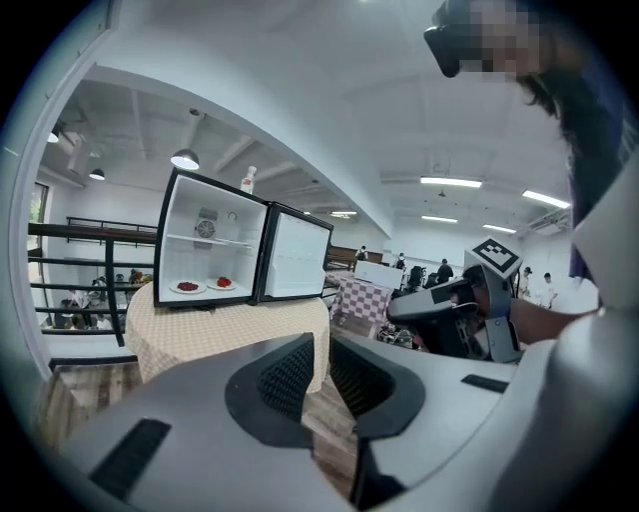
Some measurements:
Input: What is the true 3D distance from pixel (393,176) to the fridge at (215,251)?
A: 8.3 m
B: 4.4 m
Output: B
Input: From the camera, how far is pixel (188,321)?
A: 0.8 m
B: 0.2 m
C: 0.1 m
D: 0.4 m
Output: D
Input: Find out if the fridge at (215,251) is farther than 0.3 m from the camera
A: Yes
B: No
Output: A
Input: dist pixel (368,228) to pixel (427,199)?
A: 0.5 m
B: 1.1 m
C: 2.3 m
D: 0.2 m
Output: C
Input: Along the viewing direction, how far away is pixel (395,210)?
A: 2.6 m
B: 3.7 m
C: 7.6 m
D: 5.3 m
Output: D
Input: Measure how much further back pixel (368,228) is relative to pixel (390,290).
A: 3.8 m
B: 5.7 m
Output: A
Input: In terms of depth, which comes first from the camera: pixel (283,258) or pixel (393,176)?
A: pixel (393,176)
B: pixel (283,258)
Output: B
